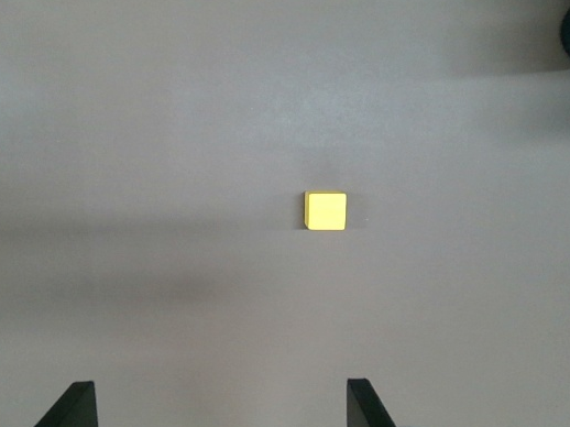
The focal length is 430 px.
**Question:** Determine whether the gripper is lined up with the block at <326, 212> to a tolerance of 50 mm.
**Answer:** no

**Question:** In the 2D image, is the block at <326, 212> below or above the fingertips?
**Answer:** In the 2D image, the block at <326, 212> is above the fingertips.

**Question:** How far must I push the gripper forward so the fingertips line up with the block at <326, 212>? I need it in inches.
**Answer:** 16.5 in ahead.

